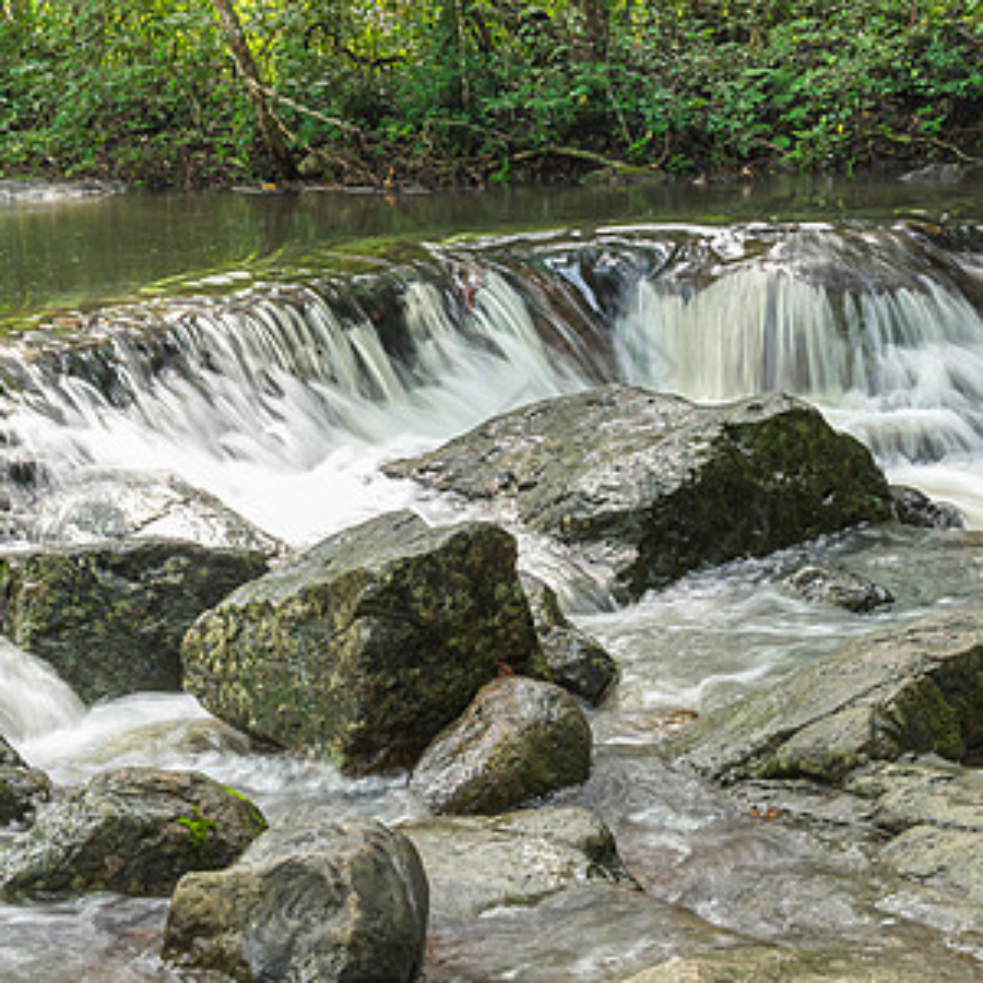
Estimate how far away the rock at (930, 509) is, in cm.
763.7
